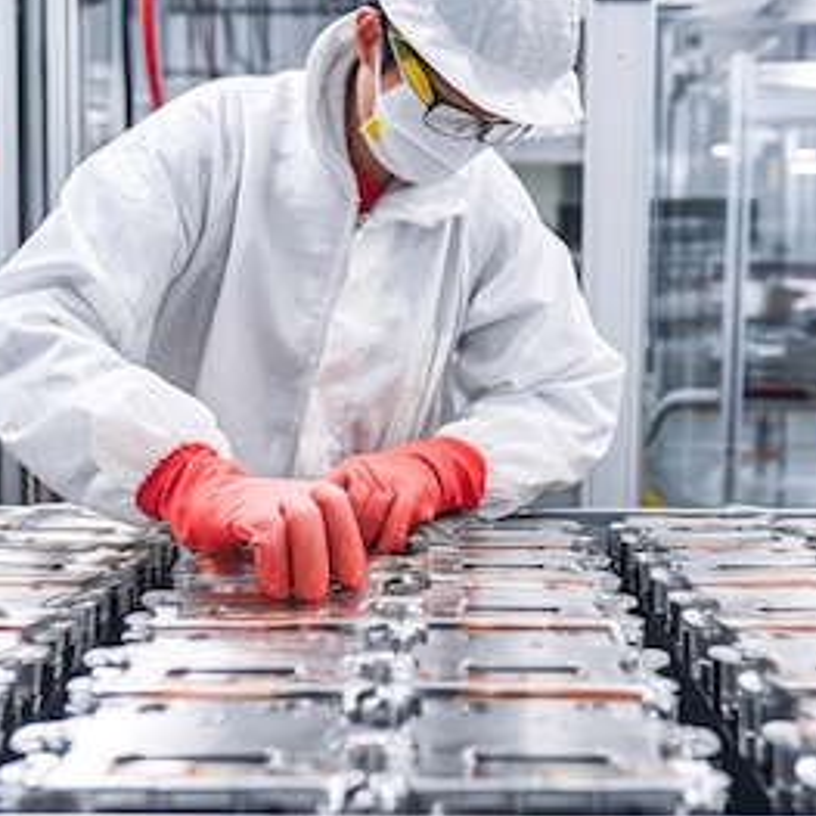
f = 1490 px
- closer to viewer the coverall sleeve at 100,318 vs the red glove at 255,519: The red glove
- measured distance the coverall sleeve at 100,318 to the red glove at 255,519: 0.412 m
